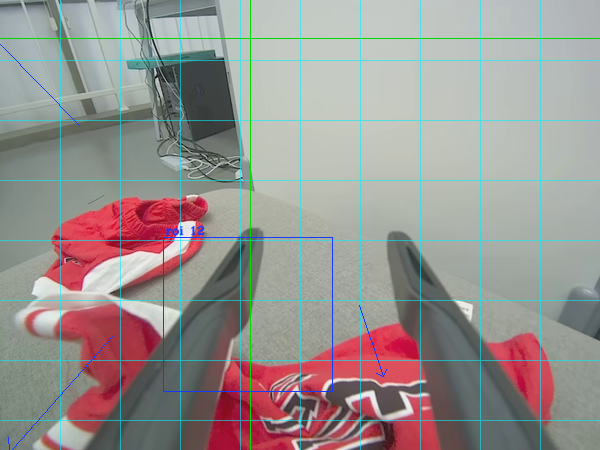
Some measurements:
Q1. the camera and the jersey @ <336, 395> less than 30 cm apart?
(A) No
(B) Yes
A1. B

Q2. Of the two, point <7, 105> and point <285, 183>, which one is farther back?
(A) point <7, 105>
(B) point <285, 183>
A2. A

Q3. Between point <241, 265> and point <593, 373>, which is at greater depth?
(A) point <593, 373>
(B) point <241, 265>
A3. A

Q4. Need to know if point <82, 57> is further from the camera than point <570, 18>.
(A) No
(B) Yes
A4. B

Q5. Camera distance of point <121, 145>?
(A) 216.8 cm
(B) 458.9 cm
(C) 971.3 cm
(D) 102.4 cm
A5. A

